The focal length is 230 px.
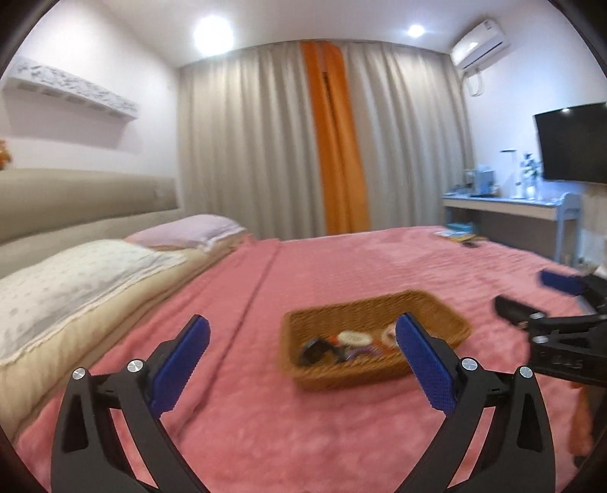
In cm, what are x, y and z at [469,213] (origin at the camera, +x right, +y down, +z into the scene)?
(178.0, -41.3, 202.1)

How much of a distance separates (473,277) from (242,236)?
126.3 centimetres

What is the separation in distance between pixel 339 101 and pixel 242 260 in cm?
178.7

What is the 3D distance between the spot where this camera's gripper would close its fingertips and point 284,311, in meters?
0.44

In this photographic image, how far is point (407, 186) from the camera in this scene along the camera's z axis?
204.7 centimetres

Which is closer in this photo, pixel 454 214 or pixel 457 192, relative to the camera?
pixel 457 192

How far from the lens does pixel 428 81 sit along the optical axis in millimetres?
1783

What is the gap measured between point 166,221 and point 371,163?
1.82 m

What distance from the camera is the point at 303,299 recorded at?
0.61 m

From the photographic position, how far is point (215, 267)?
88.9 centimetres

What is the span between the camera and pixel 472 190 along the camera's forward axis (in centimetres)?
190.7

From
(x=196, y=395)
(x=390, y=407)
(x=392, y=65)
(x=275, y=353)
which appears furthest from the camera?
(x=392, y=65)

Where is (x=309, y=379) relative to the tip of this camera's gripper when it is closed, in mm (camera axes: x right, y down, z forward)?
(7, 117, 119)

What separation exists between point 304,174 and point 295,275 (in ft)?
4.68

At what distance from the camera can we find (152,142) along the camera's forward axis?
4.962 feet

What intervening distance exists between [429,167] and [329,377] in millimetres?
2362

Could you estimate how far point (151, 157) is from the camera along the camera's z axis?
4.953 ft

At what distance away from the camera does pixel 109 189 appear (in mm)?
900

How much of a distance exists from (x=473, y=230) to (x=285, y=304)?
2008mm

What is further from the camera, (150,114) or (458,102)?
(458,102)

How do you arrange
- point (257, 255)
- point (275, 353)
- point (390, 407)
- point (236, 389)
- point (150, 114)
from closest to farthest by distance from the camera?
point (390, 407) < point (236, 389) < point (275, 353) < point (257, 255) < point (150, 114)

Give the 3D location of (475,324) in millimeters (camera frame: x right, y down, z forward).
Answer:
(334, 142, 348)

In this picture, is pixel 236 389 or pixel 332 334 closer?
pixel 236 389

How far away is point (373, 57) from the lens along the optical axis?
5.700 ft

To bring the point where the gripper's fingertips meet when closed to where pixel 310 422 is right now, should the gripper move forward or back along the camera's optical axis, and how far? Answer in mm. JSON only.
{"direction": "forward", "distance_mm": 102}

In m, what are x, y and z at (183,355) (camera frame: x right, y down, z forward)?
(-0.049, 0.042, 0.080)

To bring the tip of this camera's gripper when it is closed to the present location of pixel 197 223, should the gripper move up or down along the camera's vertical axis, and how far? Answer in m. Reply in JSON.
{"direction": "up", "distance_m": 0.177}
